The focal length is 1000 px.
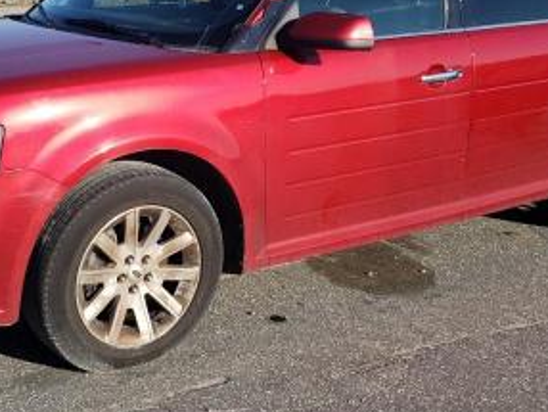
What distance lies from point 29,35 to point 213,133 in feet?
3.34

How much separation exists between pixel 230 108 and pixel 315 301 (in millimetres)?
1140

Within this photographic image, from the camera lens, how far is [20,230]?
3.42 meters

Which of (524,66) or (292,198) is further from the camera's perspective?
(524,66)

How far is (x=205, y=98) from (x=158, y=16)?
742 mm

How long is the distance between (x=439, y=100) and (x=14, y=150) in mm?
2038

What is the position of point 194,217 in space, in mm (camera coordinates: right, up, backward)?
(-303, -43, -3812)

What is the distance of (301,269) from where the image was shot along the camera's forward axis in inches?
197

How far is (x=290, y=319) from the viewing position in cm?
437

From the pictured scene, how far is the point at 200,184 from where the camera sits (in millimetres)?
3990

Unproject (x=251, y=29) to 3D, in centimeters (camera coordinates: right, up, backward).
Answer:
(-9, 71, -401)

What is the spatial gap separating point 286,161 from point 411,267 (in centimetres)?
127

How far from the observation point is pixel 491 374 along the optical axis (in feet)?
13.0

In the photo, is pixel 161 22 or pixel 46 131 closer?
pixel 46 131

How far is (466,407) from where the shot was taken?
368cm

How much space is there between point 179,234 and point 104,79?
2.18 ft

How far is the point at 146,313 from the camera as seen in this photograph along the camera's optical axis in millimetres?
3790

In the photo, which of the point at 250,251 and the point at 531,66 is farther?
the point at 531,66

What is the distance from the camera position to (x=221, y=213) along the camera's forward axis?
4.07 m

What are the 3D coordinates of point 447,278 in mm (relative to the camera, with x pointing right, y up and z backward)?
(834, -347, -4951)

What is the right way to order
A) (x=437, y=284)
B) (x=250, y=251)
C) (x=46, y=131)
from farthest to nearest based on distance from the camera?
(x=437, y=284)
(x=250, y=251)
(x=46, y=131)

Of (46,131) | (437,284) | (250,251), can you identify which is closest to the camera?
(46,131)

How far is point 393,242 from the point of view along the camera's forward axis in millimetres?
5461
